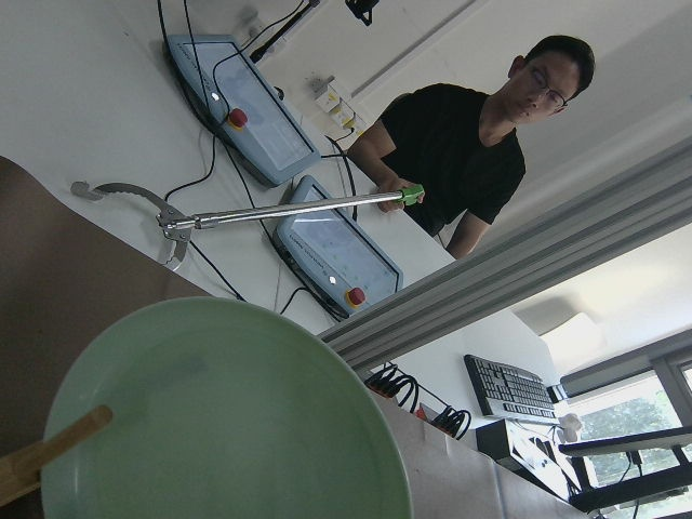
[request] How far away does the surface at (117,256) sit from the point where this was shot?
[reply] About 0.453 metres.
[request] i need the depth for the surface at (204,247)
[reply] About 0.698 metres.
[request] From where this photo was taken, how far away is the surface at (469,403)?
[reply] About 1.096 metres.
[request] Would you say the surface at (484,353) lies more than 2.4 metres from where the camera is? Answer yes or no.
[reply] No.
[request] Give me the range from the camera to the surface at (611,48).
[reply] About 2.141 metres.
